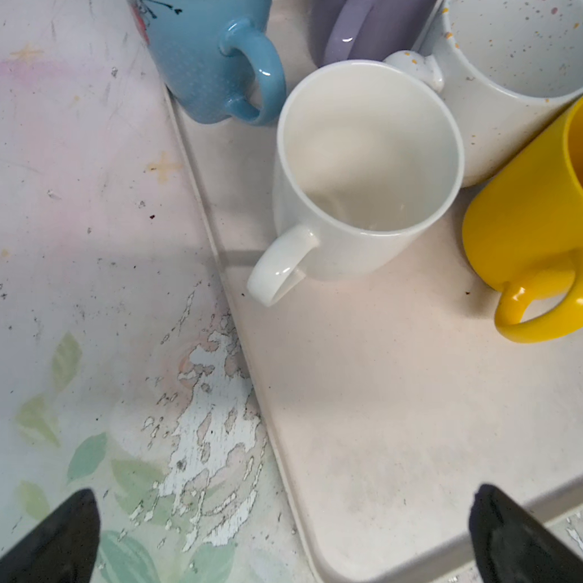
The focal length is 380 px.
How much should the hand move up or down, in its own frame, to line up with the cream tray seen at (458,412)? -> Down: 9.0 centimetres
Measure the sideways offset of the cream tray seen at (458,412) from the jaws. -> Right: 10.8 centimetres
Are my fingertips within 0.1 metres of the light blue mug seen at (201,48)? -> No
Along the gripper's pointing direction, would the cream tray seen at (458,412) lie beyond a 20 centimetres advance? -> No
